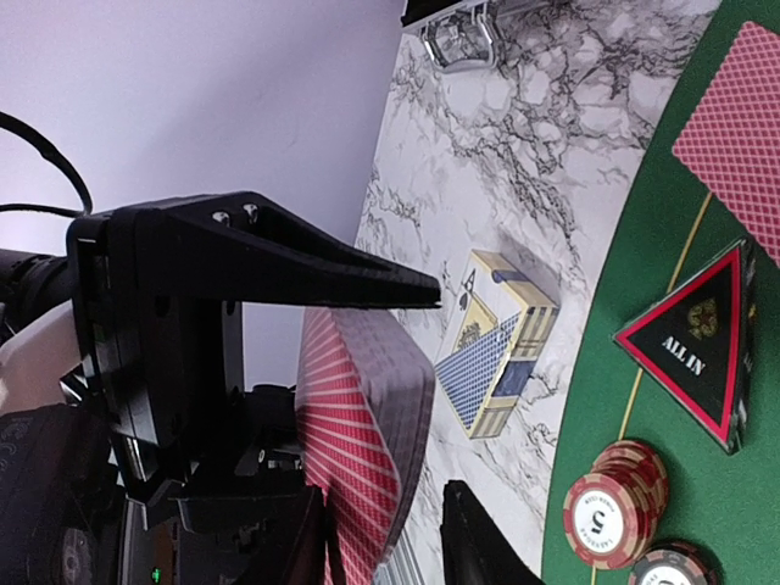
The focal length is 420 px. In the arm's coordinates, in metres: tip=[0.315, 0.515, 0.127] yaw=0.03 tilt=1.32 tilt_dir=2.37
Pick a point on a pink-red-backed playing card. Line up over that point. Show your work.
Pink-red-backed playing card: at (726, 145)
Going straight down, the gripper lands at: (384, 502)
Error right in the image ≈ 0.060 m
Error up in the image ≈ 0.098 m
Image right, in the arm's axes = (cos(yaw), sin(yaw)) = (cos(0.03), sin(0.03)) = (1.000, 0.030)
Image up, in the arm's axes = (-sin(yaw), cos(yaw)) = (-0.030, 1.000)
Move = error right × image right + error up × image up = 0.060 × (1.000, 0.030) + 0.098 × (-0.030, 1.000) = (0.057, 0.100) m
Target = tip + move = (0.315, 0.515) + (0.057, 0.100) = (0.372, 0.615) m
Distance to move = √(0.057² + 0.100²) = 0.115 m
Lined up before moving (within 0.02 m)? 0.115 ≥ 0.02, so no
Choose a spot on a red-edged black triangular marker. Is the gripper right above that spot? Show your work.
Red-edged black triangular marker: at (689, 340)
Going straight down, the gripper lands at: (384, 502)
Error right in the image ≈ 0.027 m
Error up in the image ≈ 0.037 m
Image right, in the arm's axes = (cos(yaw), sin(yaw)) = (cos(0.03), sin(0.03)) = (1.000, 0.030)
Image up, in the arm's axes = (-sin(yaw), cos(yaw)) = (-0.030, 1.000)
Move = error right × image right + error up × image up = 0.027 × (1.000, 0.030) + 0.037 × (-0.030, 1.000) = (0.026, 0.038) m
Target = tip + move = (0.315, 0.515) + (0.026, 0.038) = (0.341, 0.553) m
Distance to move = √(0.026² + 0.038²) = 0.046 m
Lined up (within 0.02 m)? 0.046 ≥ 0.02, so no
